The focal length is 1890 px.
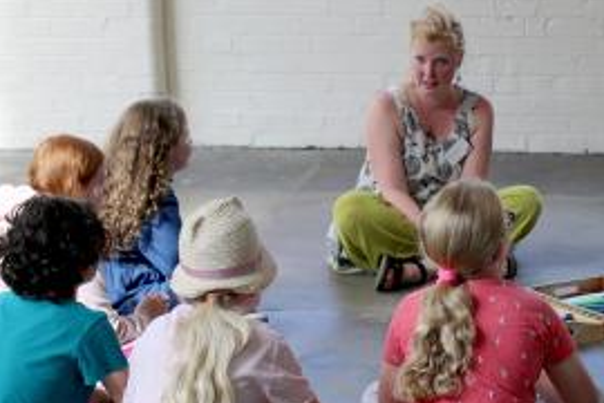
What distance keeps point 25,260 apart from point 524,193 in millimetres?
2938

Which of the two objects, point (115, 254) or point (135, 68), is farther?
point (135, 68)

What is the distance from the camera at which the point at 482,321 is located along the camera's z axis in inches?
156

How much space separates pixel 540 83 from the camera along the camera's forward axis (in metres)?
9.00

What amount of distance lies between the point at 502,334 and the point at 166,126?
1.47 metres

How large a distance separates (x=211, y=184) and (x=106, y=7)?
1.42 meters

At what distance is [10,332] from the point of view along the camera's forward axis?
13.7ft

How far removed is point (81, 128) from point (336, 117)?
1321mm

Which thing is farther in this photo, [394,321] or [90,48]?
[90,48]

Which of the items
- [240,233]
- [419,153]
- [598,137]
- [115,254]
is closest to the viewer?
[240,233]

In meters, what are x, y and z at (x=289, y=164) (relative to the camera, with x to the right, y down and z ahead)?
(-0.06, -0.17, 8.95)

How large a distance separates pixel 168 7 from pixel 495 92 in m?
1.71

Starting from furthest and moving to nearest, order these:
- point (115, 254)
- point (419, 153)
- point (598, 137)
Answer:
point (598, 137) > point (419, 153) > point (115, 254)

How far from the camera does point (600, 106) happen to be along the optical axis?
8.96m

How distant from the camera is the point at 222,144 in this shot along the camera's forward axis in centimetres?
951

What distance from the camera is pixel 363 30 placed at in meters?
9.18

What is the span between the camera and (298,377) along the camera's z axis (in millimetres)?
3881

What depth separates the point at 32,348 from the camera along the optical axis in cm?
414

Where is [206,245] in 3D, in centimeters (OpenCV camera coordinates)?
(-19, 9, 386)

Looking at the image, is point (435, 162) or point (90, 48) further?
point (90, 48)

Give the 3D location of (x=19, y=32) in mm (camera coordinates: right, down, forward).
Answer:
(-1417, -848, 9580)

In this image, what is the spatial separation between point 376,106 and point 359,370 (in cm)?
122

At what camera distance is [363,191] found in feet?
21.4
